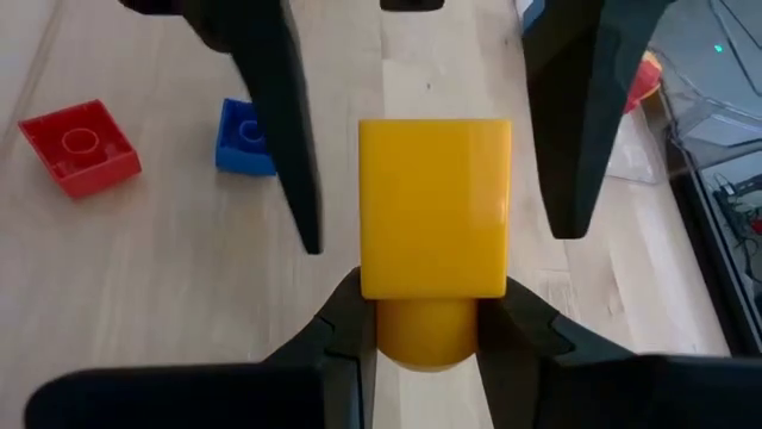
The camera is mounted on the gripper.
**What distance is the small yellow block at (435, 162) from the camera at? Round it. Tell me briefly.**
Estimated at 8 centimetres.

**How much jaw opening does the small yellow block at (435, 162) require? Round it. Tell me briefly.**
3 centimetres

